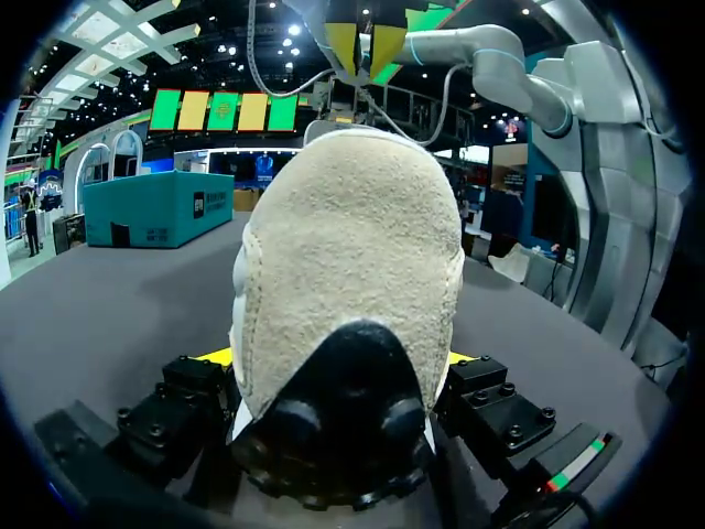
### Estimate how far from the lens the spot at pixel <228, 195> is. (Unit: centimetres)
61.2 centimetres

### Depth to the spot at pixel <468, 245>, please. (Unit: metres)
3.411 metres

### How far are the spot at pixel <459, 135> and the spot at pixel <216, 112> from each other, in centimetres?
539.4 centimetres

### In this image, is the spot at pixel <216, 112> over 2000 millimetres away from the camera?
yes

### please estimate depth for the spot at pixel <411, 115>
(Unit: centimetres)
199.2 centimetres

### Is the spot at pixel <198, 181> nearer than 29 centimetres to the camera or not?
no

